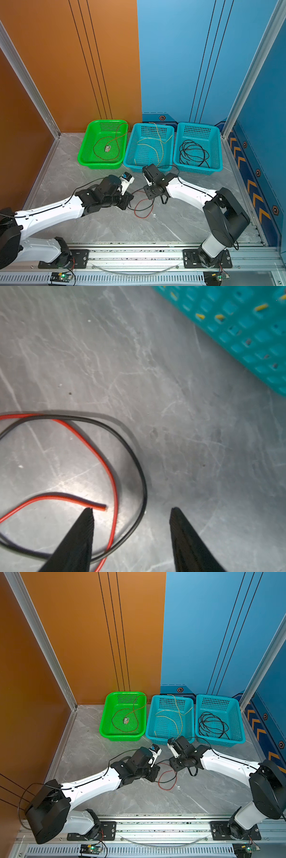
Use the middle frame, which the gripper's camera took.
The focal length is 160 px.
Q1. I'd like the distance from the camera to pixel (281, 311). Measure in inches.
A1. 2.6

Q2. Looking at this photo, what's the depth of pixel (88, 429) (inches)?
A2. 5.1

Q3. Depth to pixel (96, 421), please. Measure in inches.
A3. 5.0

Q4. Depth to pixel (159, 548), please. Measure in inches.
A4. 5.4

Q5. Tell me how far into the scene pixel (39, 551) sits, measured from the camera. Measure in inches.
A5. 5.2

